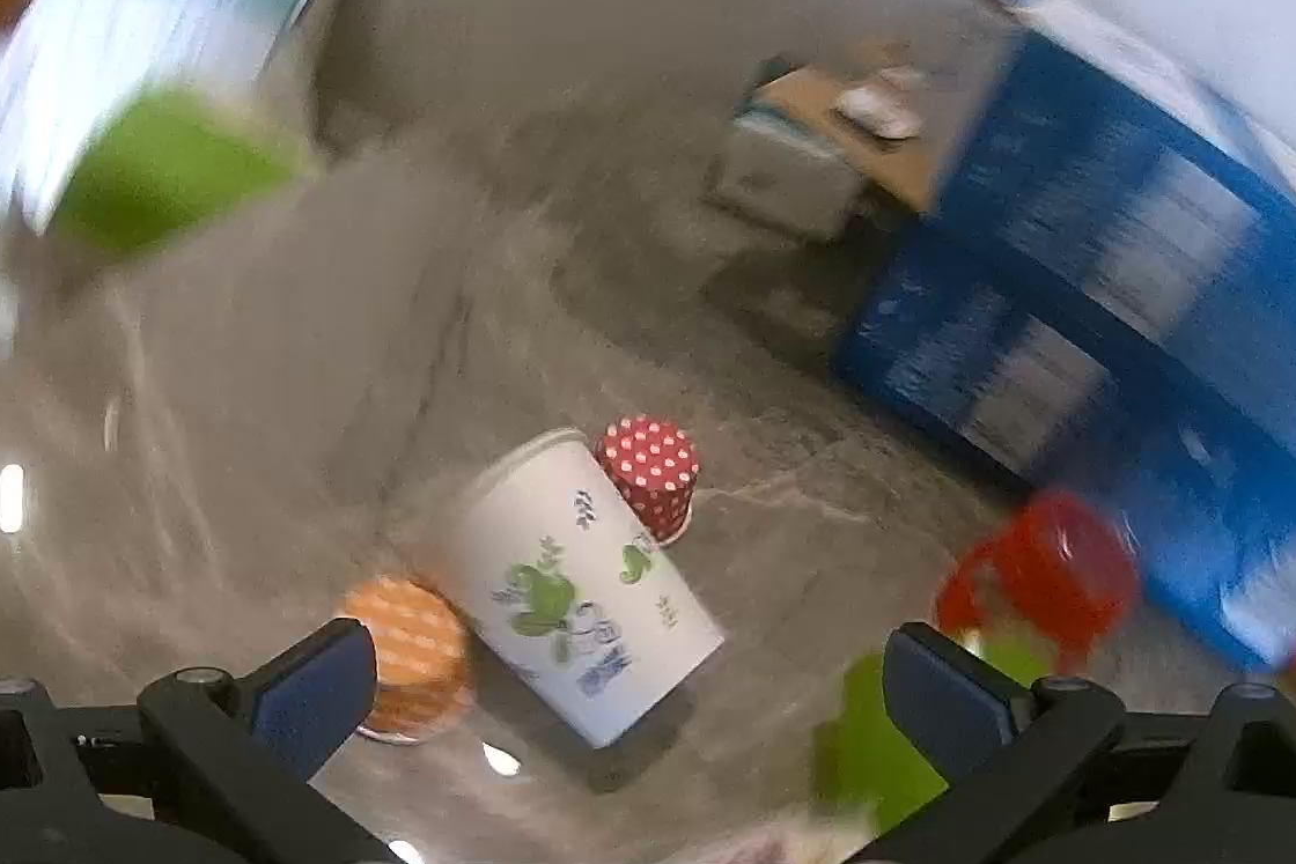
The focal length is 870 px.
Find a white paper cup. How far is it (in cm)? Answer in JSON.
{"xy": [540, 555], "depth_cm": 23.8}
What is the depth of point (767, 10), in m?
0.59
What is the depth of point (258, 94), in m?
0.68
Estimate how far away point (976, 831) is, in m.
0.06
